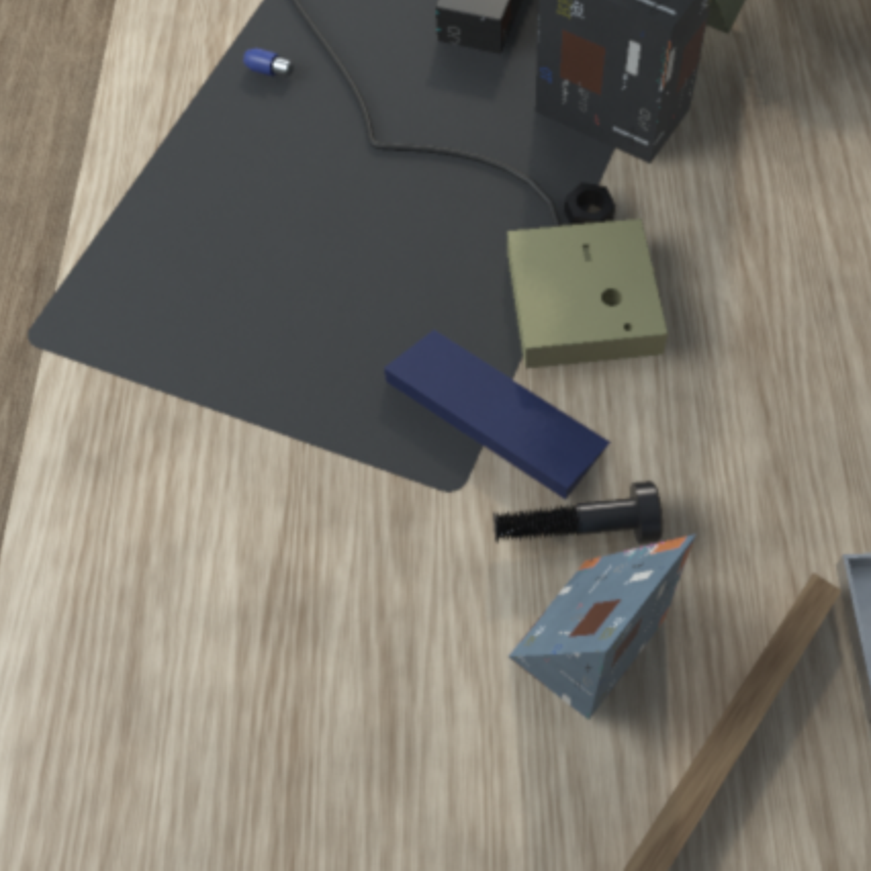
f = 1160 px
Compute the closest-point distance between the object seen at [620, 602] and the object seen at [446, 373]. about 1.6 inches
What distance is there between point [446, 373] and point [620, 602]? about 9.2 inches
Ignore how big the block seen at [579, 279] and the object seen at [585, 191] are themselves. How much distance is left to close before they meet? about 0.3 inches
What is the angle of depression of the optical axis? about 62°
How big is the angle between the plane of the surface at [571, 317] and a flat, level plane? about 0°
